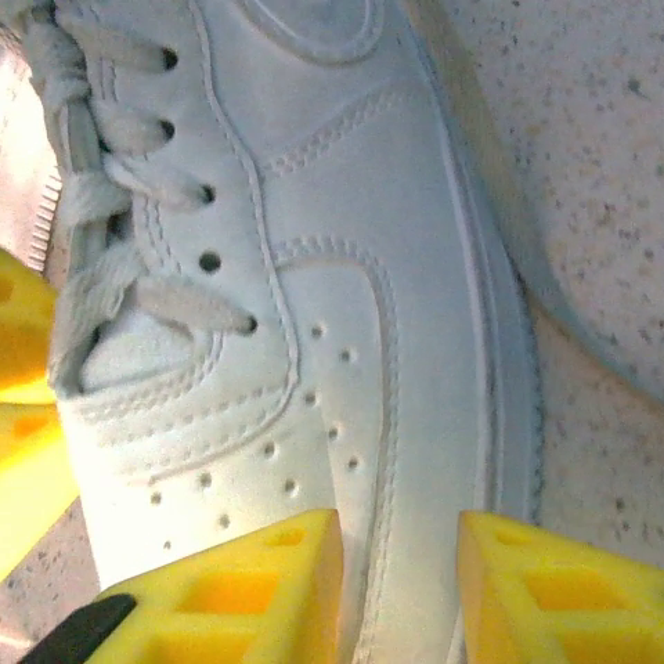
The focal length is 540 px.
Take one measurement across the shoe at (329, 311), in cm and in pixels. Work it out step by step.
Real span ≈ 10.0 cm
Edges: (50, 362), (514, 279)
Span in the image = √((514 - 50)² + (362 - 279)²) = 471 px
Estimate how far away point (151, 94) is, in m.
0.096
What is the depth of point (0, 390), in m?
0.120
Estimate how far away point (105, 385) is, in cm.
9.3
